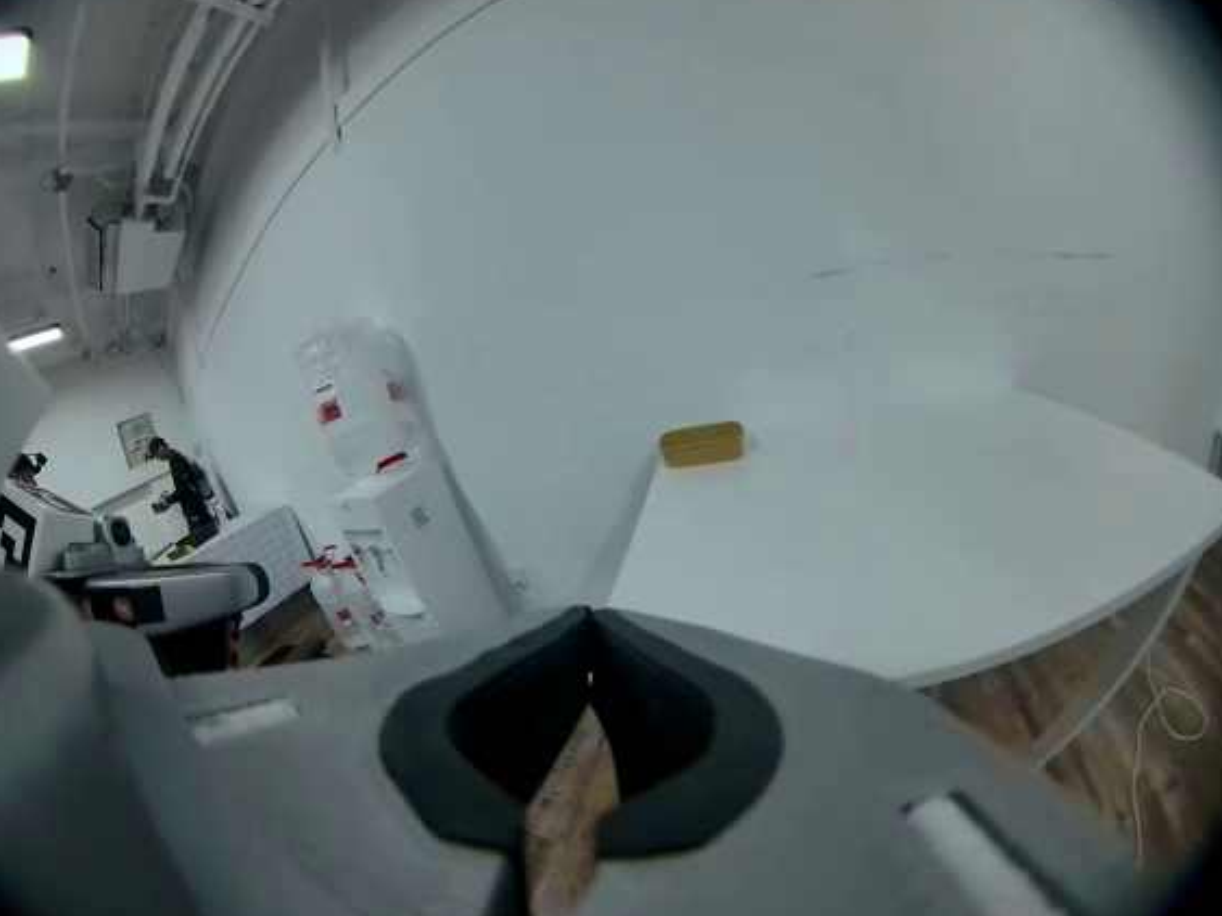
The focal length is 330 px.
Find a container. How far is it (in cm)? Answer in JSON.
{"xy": [699, 446], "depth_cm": 62.1}
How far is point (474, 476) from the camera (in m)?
1.056
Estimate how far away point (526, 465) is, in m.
0.966
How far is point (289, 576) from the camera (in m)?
1.421
